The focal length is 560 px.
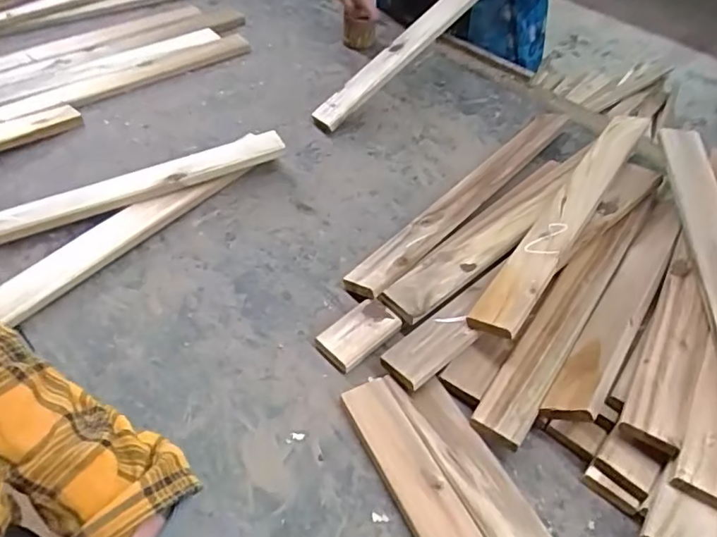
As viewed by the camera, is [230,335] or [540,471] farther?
[230,335]

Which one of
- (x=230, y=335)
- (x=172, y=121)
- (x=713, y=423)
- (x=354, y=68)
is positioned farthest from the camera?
(x=354, y=68)

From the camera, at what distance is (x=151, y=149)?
820 mm

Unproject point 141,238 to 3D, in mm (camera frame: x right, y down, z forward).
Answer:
(-263, -36, 680)

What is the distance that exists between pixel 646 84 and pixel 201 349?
232.4 cm

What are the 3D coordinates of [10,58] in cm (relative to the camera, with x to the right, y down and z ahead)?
(-59.5, -35.9, 96.1)

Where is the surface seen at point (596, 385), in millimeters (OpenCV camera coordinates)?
(223, 110, 526)

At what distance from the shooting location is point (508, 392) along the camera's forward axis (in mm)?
555

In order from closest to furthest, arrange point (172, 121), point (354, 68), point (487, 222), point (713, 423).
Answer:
1. point (713, 423)
2. point (487, 222)
3. point (172, 121)
4. point (354, 68)

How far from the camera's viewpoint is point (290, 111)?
86.2 centimetres

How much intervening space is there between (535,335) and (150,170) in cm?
51.8

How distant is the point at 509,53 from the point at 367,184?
0.546 meters

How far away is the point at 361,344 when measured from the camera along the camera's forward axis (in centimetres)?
60.2

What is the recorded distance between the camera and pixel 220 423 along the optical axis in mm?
546

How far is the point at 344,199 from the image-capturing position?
775 millimetres

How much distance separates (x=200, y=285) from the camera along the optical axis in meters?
0.656

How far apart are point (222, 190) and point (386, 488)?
1.425 ft

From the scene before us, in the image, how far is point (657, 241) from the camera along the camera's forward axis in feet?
2.252

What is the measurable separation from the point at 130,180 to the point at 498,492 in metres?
0.566

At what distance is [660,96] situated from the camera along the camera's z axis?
2295 millimetres

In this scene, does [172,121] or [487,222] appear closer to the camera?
[487,222]

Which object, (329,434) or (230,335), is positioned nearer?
(329,434)

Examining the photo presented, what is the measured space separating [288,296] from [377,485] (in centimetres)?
24.0
